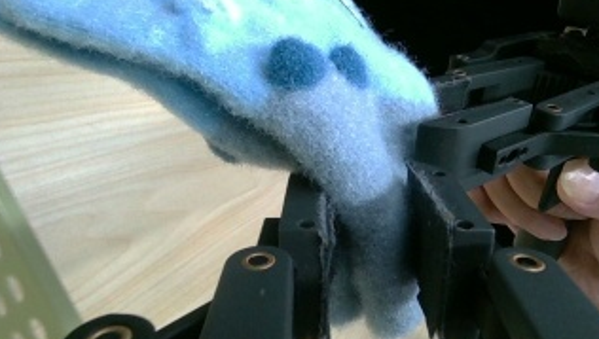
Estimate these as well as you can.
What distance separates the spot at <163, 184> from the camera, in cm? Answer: Its depth is about 27.1cm.
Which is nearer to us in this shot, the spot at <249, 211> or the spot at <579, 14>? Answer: The spot at <579, 14>, I think.
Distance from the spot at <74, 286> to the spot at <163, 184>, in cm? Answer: About 8.1cm.
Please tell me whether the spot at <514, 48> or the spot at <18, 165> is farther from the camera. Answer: The more distant is the spot at <18, 165>.
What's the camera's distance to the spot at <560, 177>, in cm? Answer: The camera is 13.6cm from the spot at <560, 177>.
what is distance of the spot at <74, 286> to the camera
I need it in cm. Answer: The camera is 21.0cm from the spot at <74, 286>.
